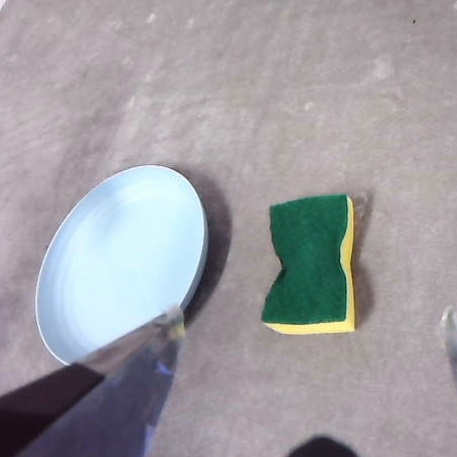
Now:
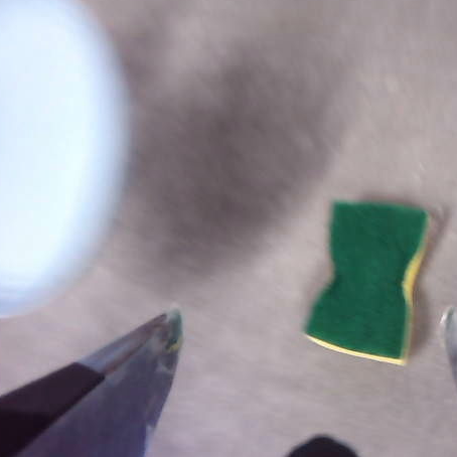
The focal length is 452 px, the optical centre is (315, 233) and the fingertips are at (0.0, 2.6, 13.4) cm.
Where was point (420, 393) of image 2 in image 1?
[373, 353]
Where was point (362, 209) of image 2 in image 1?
[293, 205]
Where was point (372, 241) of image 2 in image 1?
[305, 228]
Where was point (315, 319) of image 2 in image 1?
[269, 307]
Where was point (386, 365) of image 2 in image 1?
[339, 336]
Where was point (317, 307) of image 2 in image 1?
[269, 297]
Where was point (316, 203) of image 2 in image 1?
[262, 217]
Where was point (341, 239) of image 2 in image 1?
[279, 234]
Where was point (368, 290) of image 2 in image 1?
[309, 270]
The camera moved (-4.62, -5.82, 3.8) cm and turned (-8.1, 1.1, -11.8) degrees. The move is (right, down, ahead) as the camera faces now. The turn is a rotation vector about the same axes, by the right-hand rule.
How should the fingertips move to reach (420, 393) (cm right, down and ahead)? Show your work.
Same point in image 1: (373, 353)
Lens distortion: small
Corrected for the turn = (373, 353) rotated by (8.1, -1.1, 11.8) degrees = (344, 295)
Shift in y = 295 − 393 = -98 px
Pixels from centre = 295 − 233 = 62 px
Depth = (focal length × move down − pixels from centre × move ahead) ÷ shift = (452 × (-5.82) − 62 × 3.8) ÷ (-98) = (-2630.64 − 235.6) ÷ (-98) = -2866.24 ÷ (-98) = 29.2 cm
Right of the camera = (x − centre x) × depth ÷ focal length = (420 − 315) × 29.2 ÷ 452 = 6.8 cm
Down from the camera = (y − centre y) × depth ÷ focal length = (393 − 233) × 29.2 ÷ 452 = 10.3 cm
From the fingertips = (right, down, depth) − fingertips = (6.8, 10.3, 29.2) − (0.0, 2.6, 13.4) = (6.8, 7.7, 15.8) cm
Would the fingertips close on that exact spot? no
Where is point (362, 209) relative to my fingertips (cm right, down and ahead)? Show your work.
Same point in image 1: (293, 205)
Lens distortion: small
Corrected for the turn = (293, 205) rotated by (8.1, -1.1, 11.8) degrees = (297, 135)
Shift in y = 135 − 209 = -74 px
Pixels from centre = 135 − 233 = -98 px
Depth = (focal length × move down − pixels from centre × move ahead) ÷ shift = (452 × (-5.82) − (-98) × 3.8) ÷ (-74) = (-2630.64 − (-372.4)) ÷ (-74) = -2258.24 ÷ (-74) = 30.5 cm
Right of the camera = (x − centre x) × depth ÷ focal length = (362 − 315) × 30.5 ÷ 452 = 3.2 cm
Down from the camera = (y − centre y) × depth ÷ focal length = (209 − 233) × 30.5 ÷ 452 = -1.6 cm
From the fingertips = (right, down, depth) − fingertips = (3.2, -1.6, 30.5) − (0.0, 2.6, 13.4) = (3.2, -4.2, 17.1) cm
Would the fingertips close on that exact spot? no
